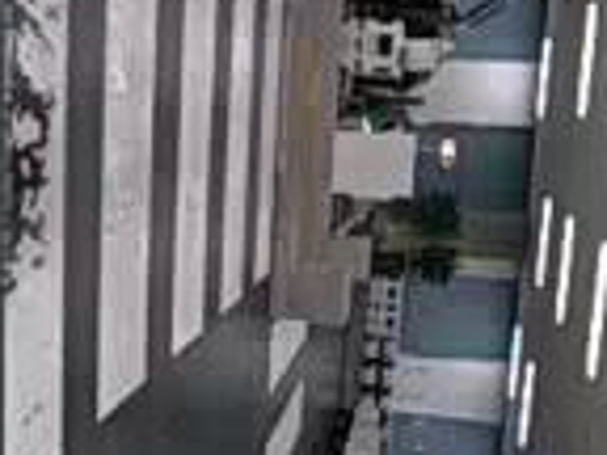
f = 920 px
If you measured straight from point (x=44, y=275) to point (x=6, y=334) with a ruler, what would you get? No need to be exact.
0.3 m
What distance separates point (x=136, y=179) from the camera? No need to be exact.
3.5 m
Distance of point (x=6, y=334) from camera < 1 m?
no
